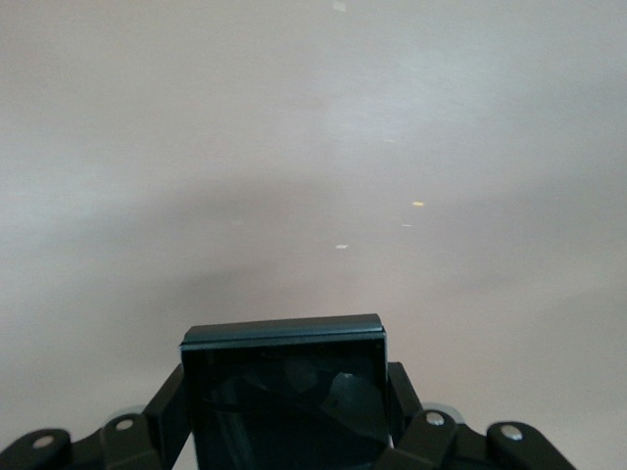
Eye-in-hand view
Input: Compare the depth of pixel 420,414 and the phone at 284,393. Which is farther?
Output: phone at 284,393
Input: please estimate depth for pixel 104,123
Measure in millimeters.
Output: 327
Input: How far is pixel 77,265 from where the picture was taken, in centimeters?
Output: 35.3
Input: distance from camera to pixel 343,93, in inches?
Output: 12.9
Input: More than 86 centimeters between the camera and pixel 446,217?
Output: No.
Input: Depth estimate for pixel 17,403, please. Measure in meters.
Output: 0.381
